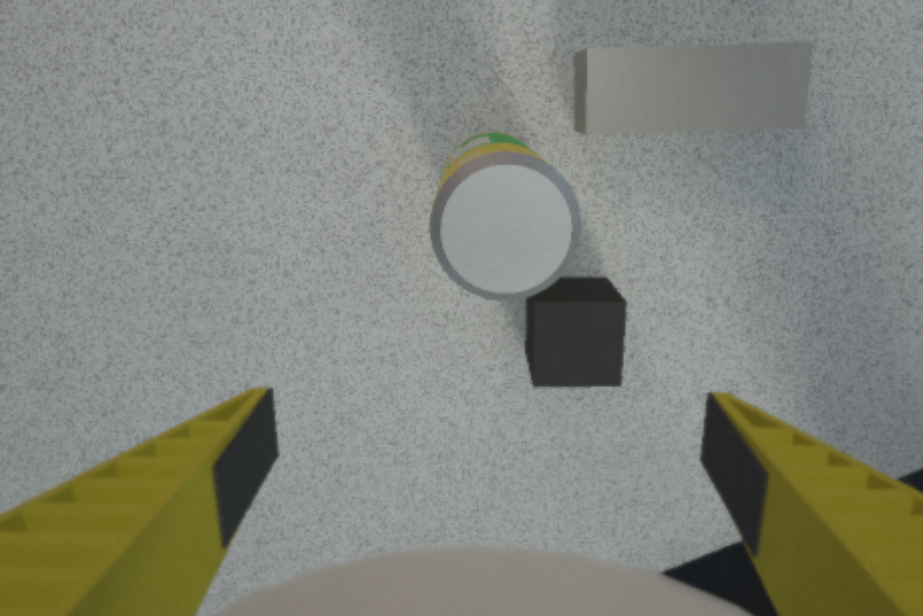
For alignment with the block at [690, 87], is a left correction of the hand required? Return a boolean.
false

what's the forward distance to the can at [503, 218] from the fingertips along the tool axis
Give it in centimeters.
Around 10.4 centimeters to go.

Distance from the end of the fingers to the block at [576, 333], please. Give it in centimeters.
Roughly 20.6 centimeters.

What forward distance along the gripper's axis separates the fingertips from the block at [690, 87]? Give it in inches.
The block at [690, 87]: 8.1 inches.

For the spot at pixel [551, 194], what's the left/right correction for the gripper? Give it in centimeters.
2.1 centimeters right.

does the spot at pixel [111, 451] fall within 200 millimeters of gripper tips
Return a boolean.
false

